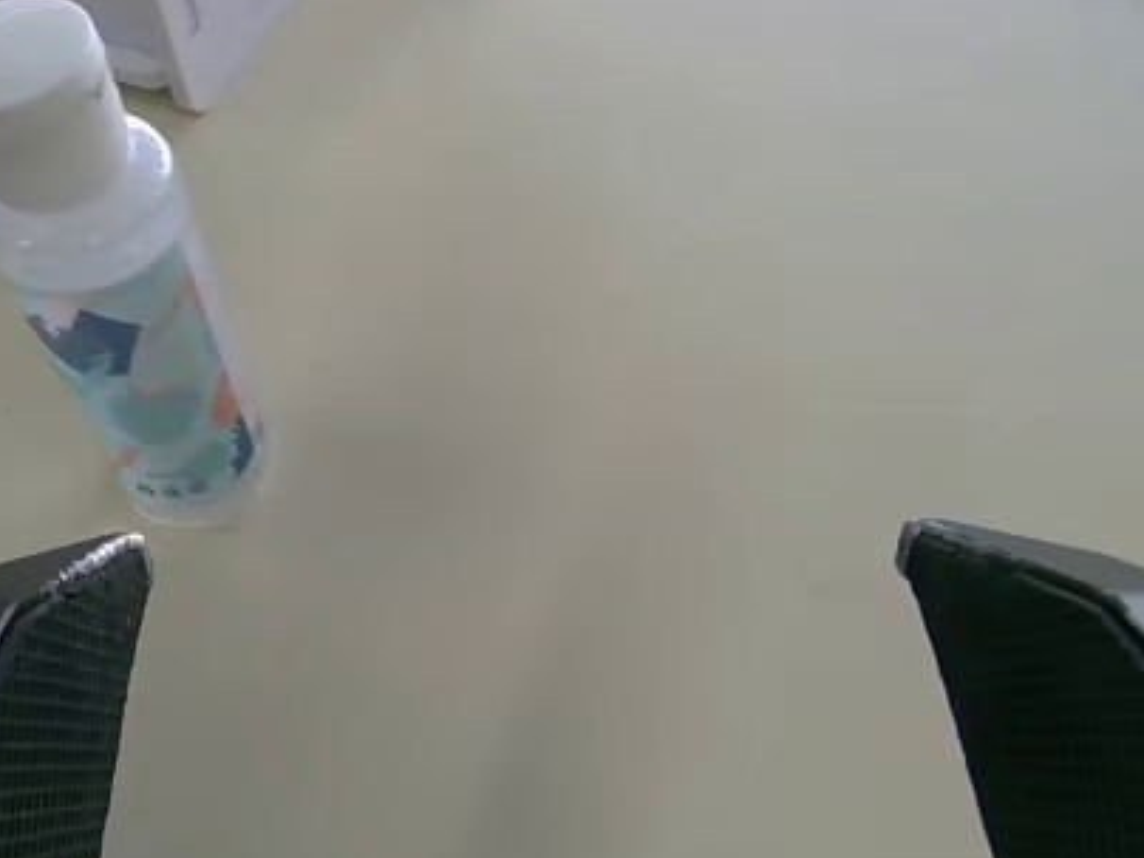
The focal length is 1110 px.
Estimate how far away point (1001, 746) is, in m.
0.09
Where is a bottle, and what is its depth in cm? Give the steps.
Location: (77, 208)
Endpoints: (17, 294), (196, 229)
Span in the image = sqrt((196 - 17)^2 + (294 - 229)^2) = 190 px
Actual span ≈ 2.8 cm
Depth = focal length * actual span / span in the image = 1110 * 2.8 / 190 = 16.4 cm
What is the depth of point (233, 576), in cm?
21.4
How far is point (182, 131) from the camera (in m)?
0.28
